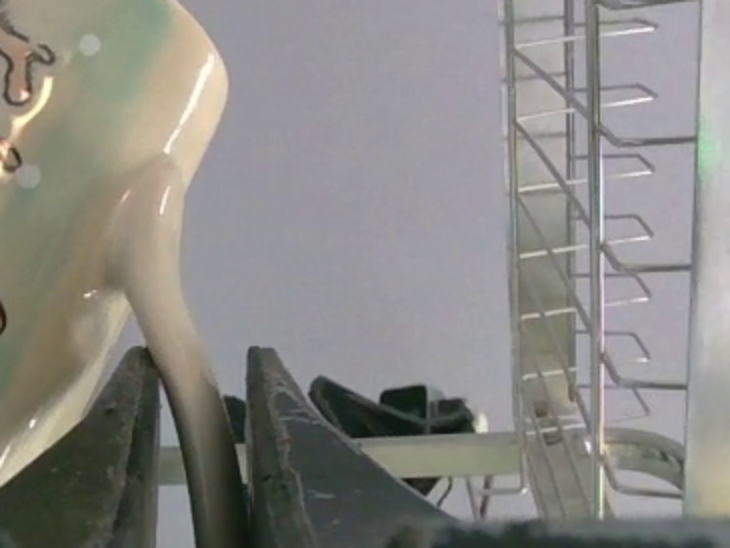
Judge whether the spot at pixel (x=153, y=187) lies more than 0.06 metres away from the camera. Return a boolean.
true
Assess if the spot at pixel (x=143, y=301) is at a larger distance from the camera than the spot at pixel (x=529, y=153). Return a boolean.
false
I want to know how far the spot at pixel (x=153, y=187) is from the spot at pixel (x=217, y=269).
about 0.644 metres
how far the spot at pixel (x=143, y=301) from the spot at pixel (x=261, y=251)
about 0.641 metres
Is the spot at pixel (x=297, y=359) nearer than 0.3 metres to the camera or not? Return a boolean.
false
